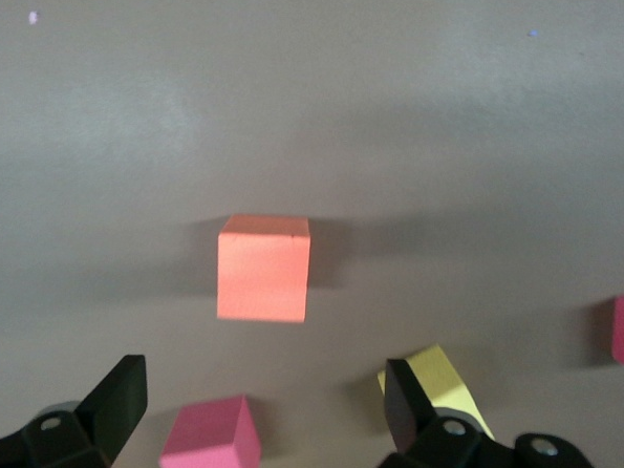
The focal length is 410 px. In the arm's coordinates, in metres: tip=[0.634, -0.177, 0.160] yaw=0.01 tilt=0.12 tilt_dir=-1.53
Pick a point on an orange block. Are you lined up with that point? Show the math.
Orange block: at (263, 268)
Where the gripper would land: (275, 285)
Gap right in the image ≈ -0.008 m
Gap up in the image ≈ 0.013 m
Image right, in the arm's axes = (cos(yaw), sin(yaw)) = (cos(0.01), sin(0.01)) = (1.000, 0.010)
Image up, in the arm's axes = (-sin(yaw), cos(yaw)) = (-0.010, 1.000)
Move = gap right × image right + gap up × image up = -0.008 × (1.000, 0.010) + 0.013 × (-0.010, 1.000) = (-0.008, 0.013) m
New position = tip + move = (0.634, -0.177) + (-0.008, 0.013) = (0.626, -0.164) m
Distance to move = √((-0.008)² + 0.013²) = 0.015 m
Lined up (within 0.02 m)? 0.015 < 0.02, so yes
